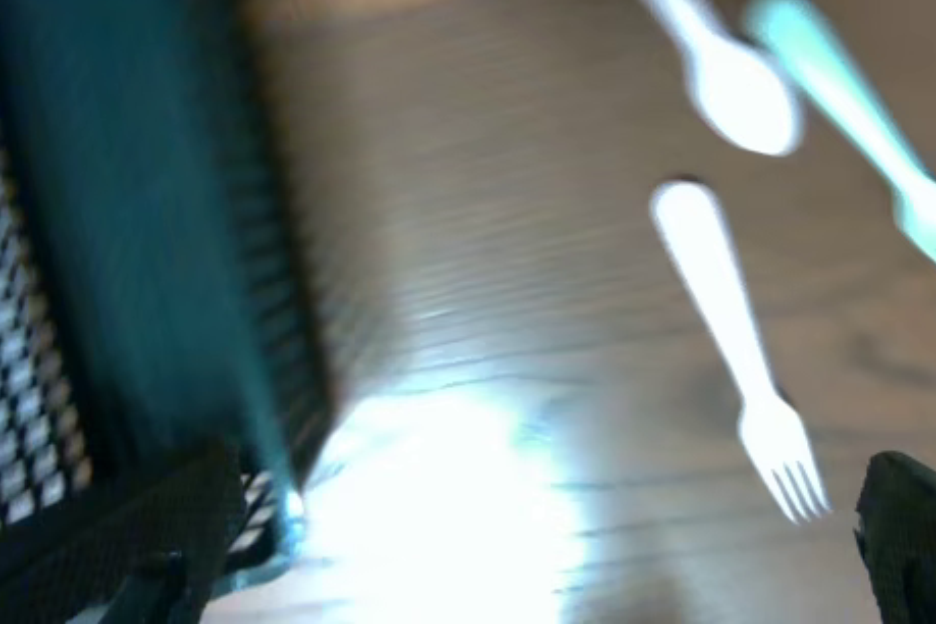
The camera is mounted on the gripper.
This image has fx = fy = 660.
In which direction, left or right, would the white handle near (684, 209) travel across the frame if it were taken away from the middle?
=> right
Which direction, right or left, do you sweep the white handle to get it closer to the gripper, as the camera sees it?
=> left
